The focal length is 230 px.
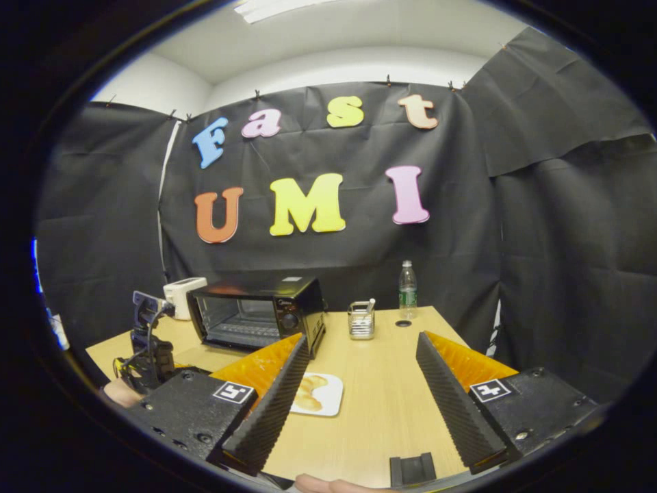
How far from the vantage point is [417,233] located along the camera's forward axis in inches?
36.05

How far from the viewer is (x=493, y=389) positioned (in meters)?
0.051

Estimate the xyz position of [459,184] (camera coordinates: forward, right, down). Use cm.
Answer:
(89.1, 62.1, -34.9)

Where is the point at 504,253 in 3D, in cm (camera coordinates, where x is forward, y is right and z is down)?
(78.9, 80.9, 3.1)

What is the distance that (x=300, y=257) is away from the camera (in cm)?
100.3

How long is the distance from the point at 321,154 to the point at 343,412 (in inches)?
44.09

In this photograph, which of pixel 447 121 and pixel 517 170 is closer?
pixel 517 170

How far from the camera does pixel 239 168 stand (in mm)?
1076

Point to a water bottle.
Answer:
(406,289)

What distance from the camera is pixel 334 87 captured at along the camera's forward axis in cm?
101.2

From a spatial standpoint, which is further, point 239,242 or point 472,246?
point 239,242

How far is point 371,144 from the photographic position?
3.218ft

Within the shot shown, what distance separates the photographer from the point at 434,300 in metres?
0.889

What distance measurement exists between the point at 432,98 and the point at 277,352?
150.2 centimetres

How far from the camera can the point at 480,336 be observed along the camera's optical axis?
83.9cm

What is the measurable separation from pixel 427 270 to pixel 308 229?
0.577 metres

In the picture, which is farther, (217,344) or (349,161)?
(349,161)

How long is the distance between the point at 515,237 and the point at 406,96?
107.6 cm
